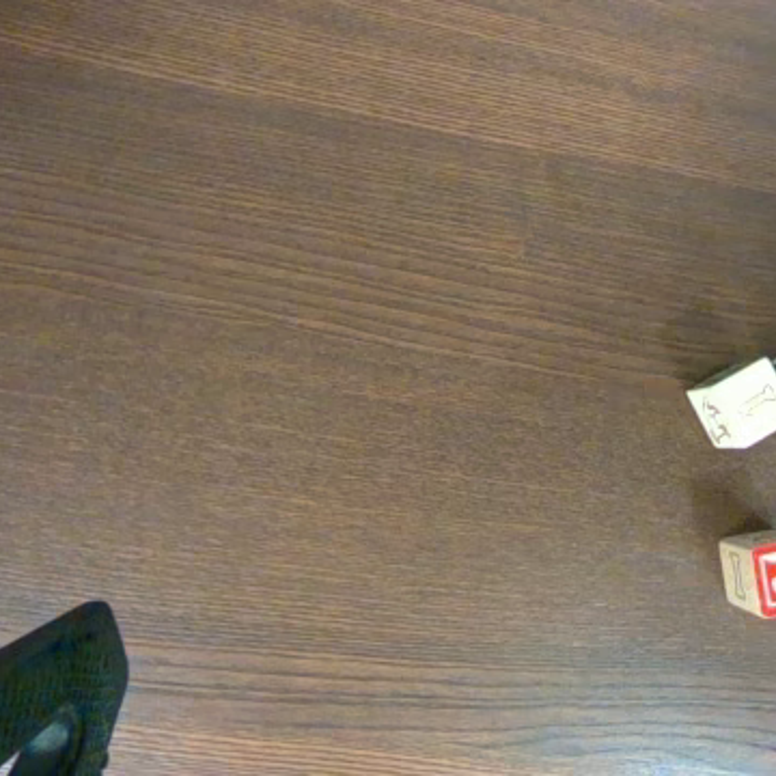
To set a cup down right next to the red-faced cube at 774,578, which side of the image should it go on, right or left?
Answer: right
For someone facing the lens head-on, which arm, right or left, could reach the red-faced cube at 774,578 without crossing their body?
Answer: left
